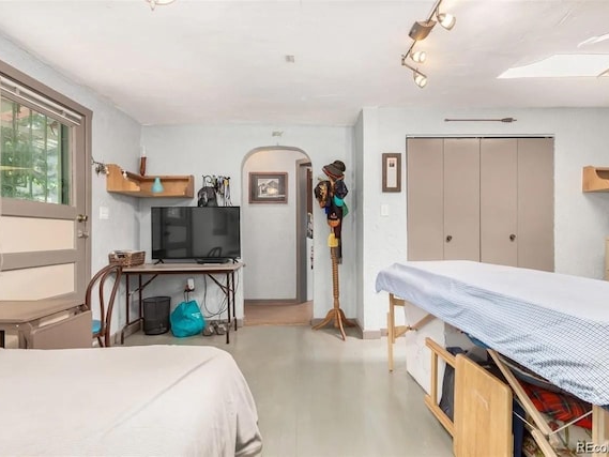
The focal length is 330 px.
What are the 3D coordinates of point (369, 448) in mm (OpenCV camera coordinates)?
(339, 1148, 1713)

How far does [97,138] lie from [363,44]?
2.53 metres

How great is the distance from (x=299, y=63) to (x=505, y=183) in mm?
2555

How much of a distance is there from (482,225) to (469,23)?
217 centimetres

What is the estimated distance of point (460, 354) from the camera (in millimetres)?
1602

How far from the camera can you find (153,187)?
3587 mm

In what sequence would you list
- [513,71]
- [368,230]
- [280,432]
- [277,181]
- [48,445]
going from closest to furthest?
[48,445], [280,432], [513,71], [368,230], [277,181]

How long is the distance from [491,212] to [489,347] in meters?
2.68

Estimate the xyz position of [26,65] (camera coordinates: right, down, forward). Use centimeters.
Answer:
(-193, -113, 227)

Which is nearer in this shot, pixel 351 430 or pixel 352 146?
pixel 351 430

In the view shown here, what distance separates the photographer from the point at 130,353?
1150 millimetres

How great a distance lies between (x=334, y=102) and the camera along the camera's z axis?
10.6 ft

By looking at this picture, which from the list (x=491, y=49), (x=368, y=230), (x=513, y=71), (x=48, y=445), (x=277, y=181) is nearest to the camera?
(x=48, y=445)

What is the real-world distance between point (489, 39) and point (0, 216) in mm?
3314

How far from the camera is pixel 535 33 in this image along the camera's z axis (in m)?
2.10

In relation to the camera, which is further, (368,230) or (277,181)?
(277,181)

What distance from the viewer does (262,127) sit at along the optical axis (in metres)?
3.97

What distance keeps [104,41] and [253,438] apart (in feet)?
8.08

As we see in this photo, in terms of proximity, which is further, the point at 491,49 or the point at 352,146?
the point at 352,146

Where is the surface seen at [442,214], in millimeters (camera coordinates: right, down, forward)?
(1480, -149, 3533)

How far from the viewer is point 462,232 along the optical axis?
3532 mm

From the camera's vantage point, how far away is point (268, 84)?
2.80 m

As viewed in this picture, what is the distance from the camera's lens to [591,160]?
11.5 ft
